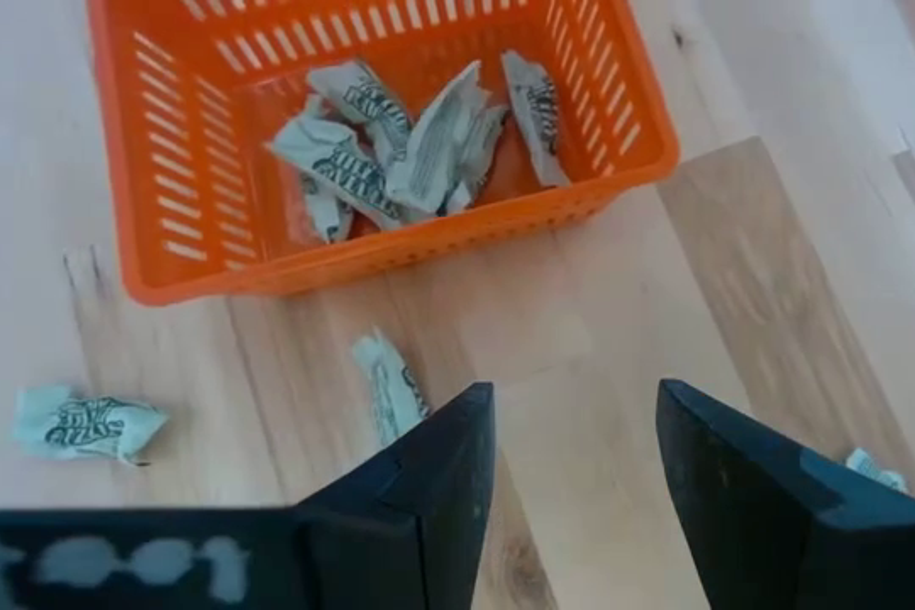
(1) how much do we translate the arm in the plane normal to the approach direction to target the orange bin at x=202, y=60
Solution: 12.9 cm left, then 7.3 cm up.
(2) Are the gripper fingertips closer than 28 cm to the sweetener packet at x=534, y=99? Write 1 for yes and 0 for no.
Solution: 1
(3) how far in front of the tool tip is the orange bin, along the approach
Solution: 11.7 cm.
